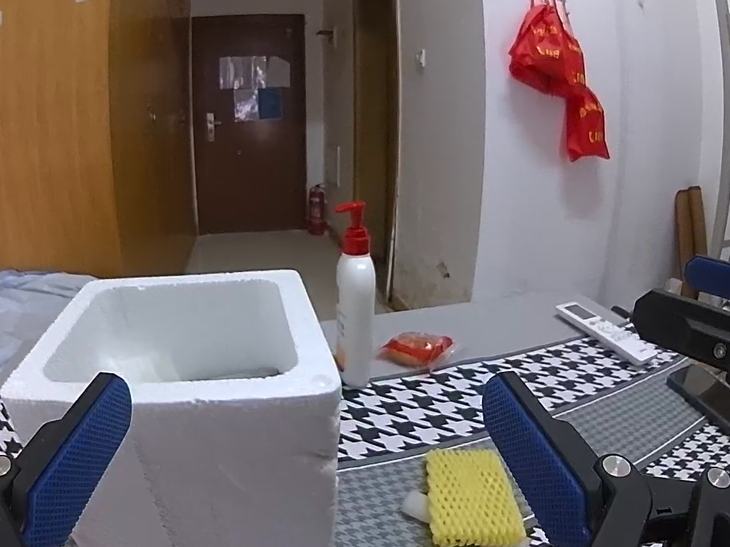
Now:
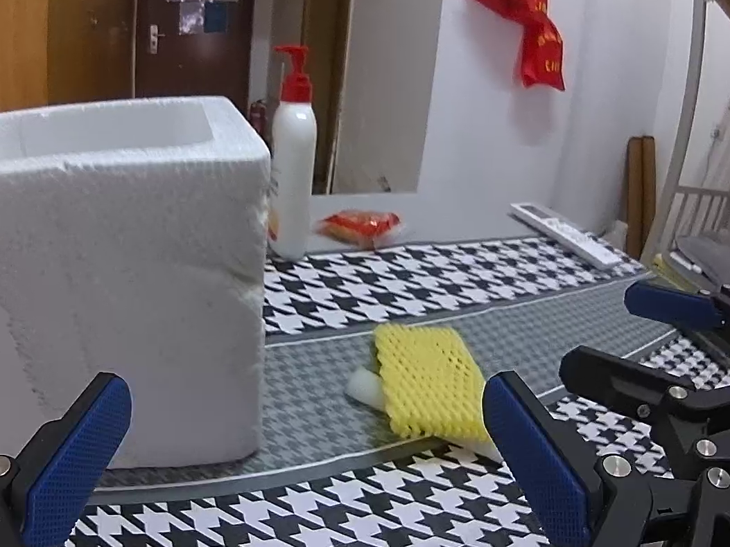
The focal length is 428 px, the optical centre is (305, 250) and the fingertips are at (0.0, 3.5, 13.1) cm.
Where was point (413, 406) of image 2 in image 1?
[451, 525]
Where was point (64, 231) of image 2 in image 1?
[196, 439]
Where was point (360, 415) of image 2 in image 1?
[412, 527]
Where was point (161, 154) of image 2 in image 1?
[264, 387]
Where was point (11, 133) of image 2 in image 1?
[113, 305]
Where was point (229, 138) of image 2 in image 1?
[310, 360]
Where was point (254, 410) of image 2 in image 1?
[329, 532]
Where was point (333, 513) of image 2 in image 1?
out of view
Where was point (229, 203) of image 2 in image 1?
[314, 418]
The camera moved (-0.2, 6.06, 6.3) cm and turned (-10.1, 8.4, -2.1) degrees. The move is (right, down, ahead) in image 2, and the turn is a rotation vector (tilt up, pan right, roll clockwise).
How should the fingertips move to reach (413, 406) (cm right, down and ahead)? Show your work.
In image 1: (451, 525)
Lens distortion: too large to triangulate
Depth by eye ≈ 21.2 cm
Right of the camera ≈ 5.8 cm
Down from the camera ≈ 8.3 cm
From the fingertips = (right, down, depth) − fingertips = (5.8, 8.3, 21.2) − (0.0, 3.5, 13.1) = (5.8, 4.8, 8.1) cm
Would closing now pinch that exact spot? no
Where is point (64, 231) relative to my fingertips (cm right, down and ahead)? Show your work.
In image 1: (196, 439)
Lens distortion: too large to triangulate
Depth by eye ≈ 12.6 cm
Right of the camera ≈ -8.0 cm
Down from the camera ≈ -0.6 cm
From the fingertips = (right, down, depth) − fingertips = (-8.0, -0.6, 12.6) − (0.0, 3.5, 13.1) = (-8.0, -4.1, -0.5) cm
Would closing now pinch that exact spot? no
